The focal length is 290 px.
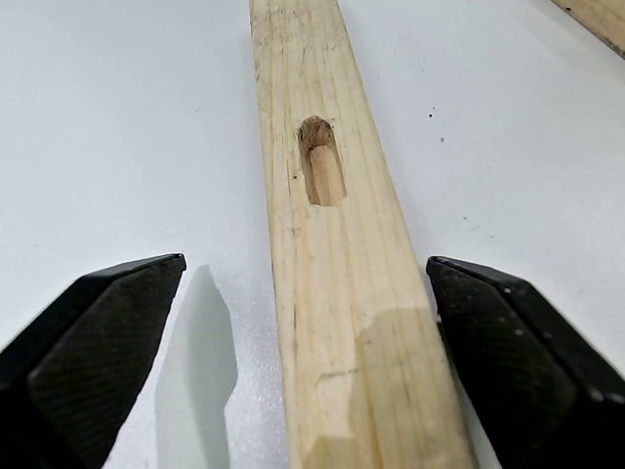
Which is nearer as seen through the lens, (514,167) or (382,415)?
(382,415)

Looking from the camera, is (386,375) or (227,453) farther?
(227,453)

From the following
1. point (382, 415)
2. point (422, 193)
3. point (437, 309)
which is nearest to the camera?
point (382, 415)

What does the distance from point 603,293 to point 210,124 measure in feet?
0.553

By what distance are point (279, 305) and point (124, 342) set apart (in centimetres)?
3.7

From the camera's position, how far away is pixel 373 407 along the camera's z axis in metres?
0.063

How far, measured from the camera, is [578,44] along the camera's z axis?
0.145m

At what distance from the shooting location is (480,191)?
117 mm

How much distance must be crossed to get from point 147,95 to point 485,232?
0.168 m

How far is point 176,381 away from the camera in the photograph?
0.097 metres

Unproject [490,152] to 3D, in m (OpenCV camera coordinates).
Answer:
(0.074, -0.041, 0.124)

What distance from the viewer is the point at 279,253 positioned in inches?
3.30

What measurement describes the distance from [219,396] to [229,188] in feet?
0.260

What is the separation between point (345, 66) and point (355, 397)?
0.103 meters

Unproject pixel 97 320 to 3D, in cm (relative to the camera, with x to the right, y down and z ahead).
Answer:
(-4.5, 1.5, 6.2)

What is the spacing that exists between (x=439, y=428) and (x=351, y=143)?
0.083m

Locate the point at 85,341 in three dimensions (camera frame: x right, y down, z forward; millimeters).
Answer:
(-45, 18, 59)

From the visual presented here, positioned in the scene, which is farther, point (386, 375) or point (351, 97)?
point (351, 97)

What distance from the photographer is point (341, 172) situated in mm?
96

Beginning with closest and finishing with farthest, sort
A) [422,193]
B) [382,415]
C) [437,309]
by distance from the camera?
[382,415] < [437,309] < [422,193]

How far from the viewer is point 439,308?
0.084 m

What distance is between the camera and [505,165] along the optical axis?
0.121 meters

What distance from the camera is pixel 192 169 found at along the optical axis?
0.130 metres
